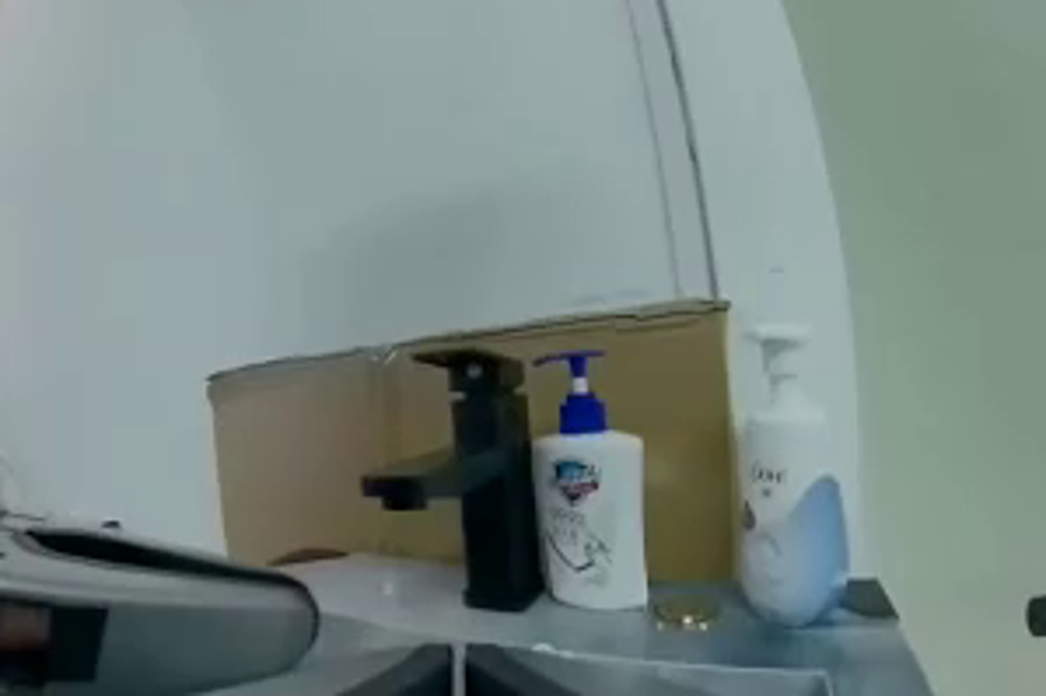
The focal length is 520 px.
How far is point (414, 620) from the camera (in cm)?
33.6
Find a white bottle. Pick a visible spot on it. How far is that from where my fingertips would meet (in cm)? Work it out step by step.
Where the fingertips would meet: at (422, 628), depth: about 10.7 cm
White bottle: at (582, 466), depth: about 32.1 cm
Forward = object depth - fingertip depth = 32.1 - 10.7 = 21.4 cm
Right of the fingertips: about 8.6 cm
Down from the fingertips: about 0.1 cm
Distance = sqrt(forward^2 + right^2 + down^2) = sqrt(21.4^2 + 8.6^2 + 0.1^2) = 23.1 cm
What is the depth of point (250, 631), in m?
0.127
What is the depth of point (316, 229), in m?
0.584
